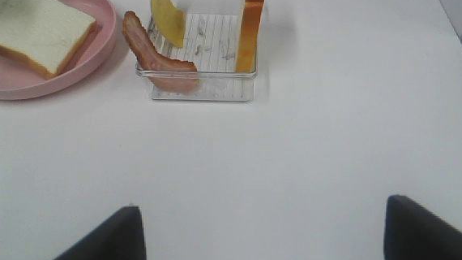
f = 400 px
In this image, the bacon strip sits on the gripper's left.
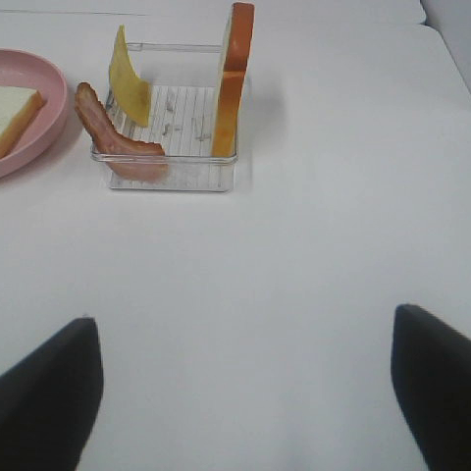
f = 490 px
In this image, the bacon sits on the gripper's left.
